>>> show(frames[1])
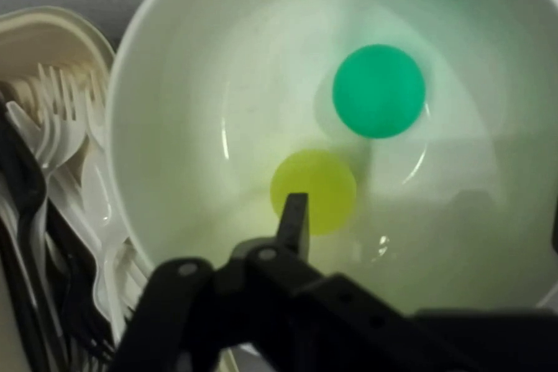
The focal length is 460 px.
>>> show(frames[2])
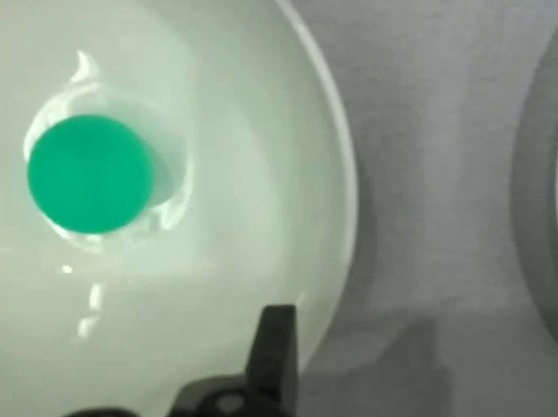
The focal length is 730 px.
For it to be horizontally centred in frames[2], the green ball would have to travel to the right.
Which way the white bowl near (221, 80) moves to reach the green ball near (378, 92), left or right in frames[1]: right.
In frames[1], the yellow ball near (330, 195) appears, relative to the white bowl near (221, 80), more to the right.
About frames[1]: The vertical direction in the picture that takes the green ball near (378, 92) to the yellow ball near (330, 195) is down.
